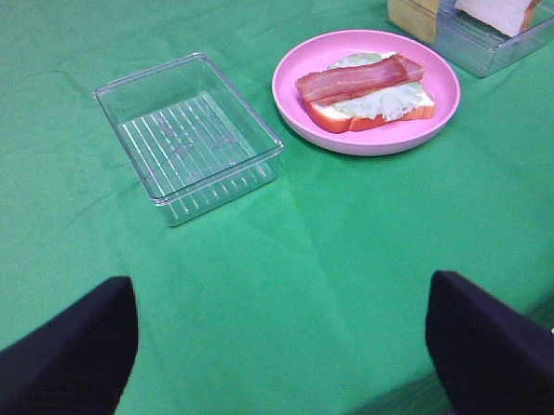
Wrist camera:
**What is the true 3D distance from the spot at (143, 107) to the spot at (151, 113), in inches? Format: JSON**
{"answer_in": 0.4}

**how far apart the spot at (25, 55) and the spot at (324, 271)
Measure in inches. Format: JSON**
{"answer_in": 20.6}

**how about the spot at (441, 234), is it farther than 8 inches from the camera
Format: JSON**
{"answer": true}

